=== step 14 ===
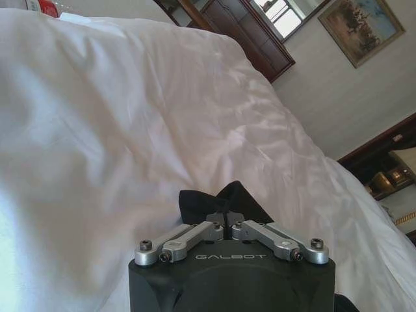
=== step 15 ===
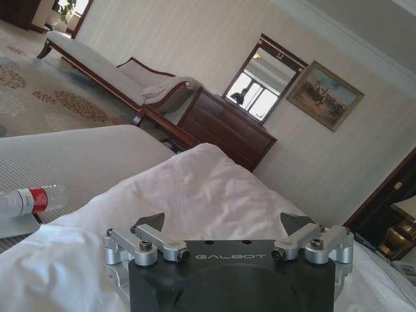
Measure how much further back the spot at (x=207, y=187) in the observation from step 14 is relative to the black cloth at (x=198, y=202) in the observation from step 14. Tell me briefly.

4.9cm behind.

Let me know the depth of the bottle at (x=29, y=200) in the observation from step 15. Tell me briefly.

That's 59.0cm.

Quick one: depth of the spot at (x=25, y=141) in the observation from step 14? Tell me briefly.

I'd say 15.2cm.

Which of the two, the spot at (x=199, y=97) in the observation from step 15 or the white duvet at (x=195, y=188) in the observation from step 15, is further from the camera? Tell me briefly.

Looks like the spot at (x=199, y=97) in the observation from step 15.

